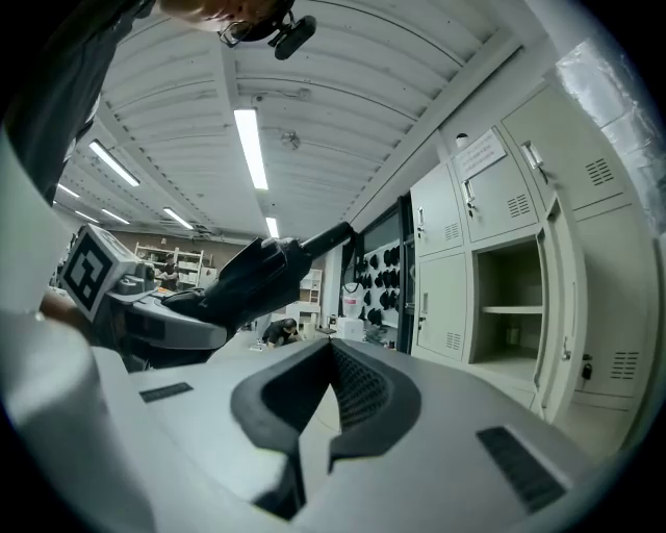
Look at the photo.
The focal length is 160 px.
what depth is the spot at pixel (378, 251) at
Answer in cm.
267.7 cm.
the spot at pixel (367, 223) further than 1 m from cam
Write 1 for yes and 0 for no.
1
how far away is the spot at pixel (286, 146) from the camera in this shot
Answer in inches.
49.3 in.
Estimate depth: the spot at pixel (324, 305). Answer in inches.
169.0 in.
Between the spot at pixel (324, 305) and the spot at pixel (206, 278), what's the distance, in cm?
336.7 cm.
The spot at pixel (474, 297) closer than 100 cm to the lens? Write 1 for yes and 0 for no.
1
